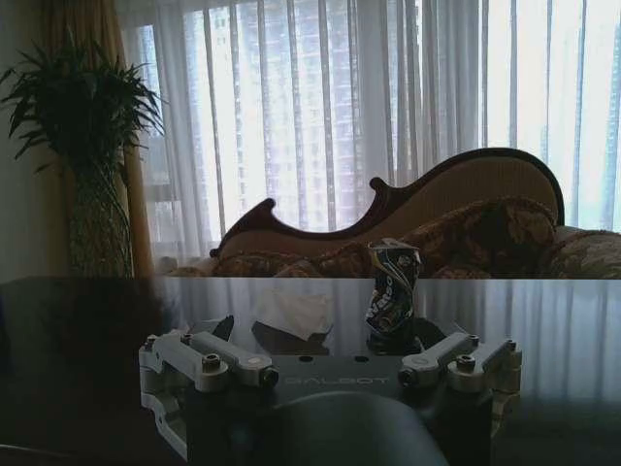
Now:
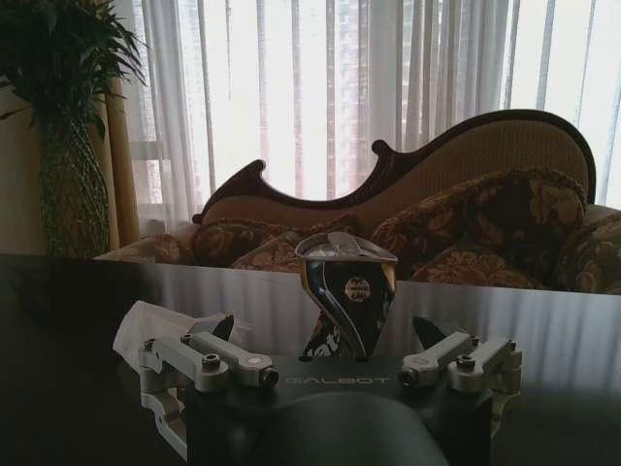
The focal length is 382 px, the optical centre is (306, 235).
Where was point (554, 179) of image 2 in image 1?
[527, 205]
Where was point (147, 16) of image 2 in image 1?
[162, 74]
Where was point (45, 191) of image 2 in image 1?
[75, 233]
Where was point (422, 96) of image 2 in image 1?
[410, 137]
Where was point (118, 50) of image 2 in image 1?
[141, 107]
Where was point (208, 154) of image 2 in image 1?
[218, 195]
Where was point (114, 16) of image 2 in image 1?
[139, 79]
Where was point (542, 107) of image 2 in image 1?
[515, 146]
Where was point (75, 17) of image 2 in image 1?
[109, 83]
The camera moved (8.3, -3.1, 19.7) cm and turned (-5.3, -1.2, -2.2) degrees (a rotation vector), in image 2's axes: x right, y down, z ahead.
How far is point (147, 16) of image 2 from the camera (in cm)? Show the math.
Match in image 1: (162, 74)
Lens distortion: small
Corrected for the turn = (162, 74) rotated by (5.3, 1.2, 2.2) degrees = (172, 26)
Parallax in x = 172 - 147 = 25 px
Pixels from centre = 172 - 306 = -134 px
Depth = (focal length * move right - pixels from centre * move ahead) / parallax = (382 * 8.3 - (-134) * 19.7) / 25 = (3170.6 - (-2639.8)) / 25 = 5810.4 / 25 = 232.4 cm
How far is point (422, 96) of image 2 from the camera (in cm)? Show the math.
Match in image 1: (410, 137)
Lens distortion: small
Corrected for the turn = (410, 137) rotated by (5.3, 1.2, 2.2) degrees = (426, 102)
Parallax in y = 102 - 96 = 6 px, too small to triangulate
Depth ≈ 202.7 cm
